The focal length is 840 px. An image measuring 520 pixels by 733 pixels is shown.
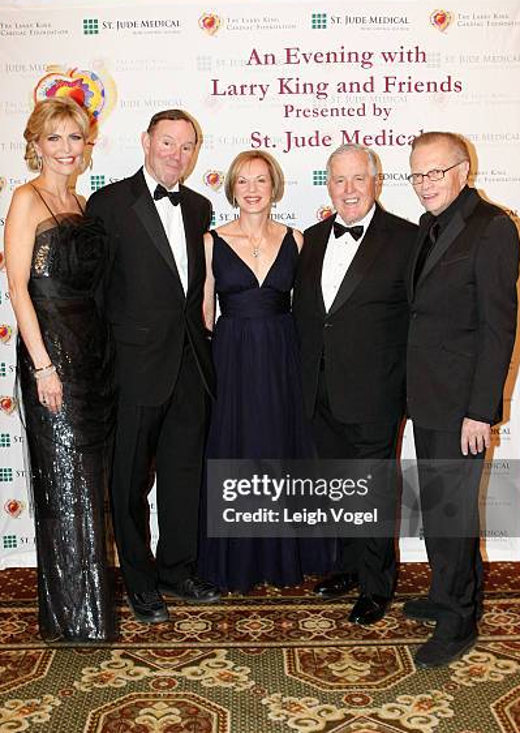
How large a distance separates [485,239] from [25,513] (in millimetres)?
2393

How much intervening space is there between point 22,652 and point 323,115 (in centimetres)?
243

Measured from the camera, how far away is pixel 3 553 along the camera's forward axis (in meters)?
3.78

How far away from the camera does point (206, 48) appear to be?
353 centimetres

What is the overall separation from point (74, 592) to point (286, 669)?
0.76 meters

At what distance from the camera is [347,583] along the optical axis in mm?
3339

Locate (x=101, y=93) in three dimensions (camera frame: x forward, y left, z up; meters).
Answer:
(3.54, 0.68, 1.16)

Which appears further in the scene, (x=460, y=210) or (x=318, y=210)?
(x=318, y=210)

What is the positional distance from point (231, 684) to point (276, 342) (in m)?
1.24

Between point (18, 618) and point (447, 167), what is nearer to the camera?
point (447, 167)

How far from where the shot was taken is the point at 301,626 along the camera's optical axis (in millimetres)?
3052

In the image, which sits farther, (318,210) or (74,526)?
(318,210)

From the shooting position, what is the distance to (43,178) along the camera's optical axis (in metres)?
2.79

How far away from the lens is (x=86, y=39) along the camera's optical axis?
11.5ft

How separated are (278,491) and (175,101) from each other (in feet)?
5.58

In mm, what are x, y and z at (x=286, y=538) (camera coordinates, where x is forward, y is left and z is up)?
(3371, -105, -690)

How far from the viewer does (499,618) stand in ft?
10.2

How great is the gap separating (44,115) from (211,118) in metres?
1.03

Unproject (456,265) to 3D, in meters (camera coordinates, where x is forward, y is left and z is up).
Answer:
(2.61, -0.61, 0.31)

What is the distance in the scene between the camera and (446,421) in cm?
270

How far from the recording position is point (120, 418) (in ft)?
9.94
